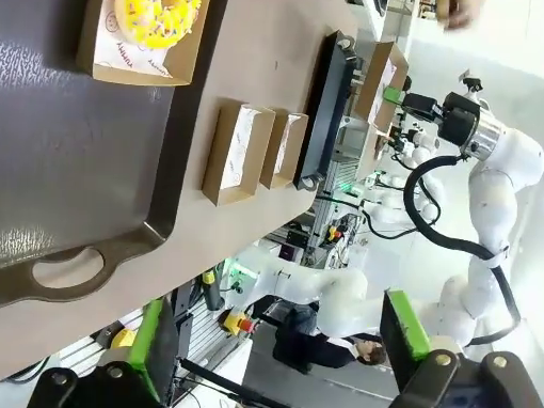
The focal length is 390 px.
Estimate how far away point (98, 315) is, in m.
0.374
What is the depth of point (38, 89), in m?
0.238
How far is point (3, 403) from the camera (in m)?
0.333
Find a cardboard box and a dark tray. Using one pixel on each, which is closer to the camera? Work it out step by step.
Cardboard box: pixel (270, 178), depth ≈ 69.2 cm
Dark tray: pixel (64, 162), depth ≈ 28.2 cm
Depths: 28.2 < 69.2
Closer: dark tray
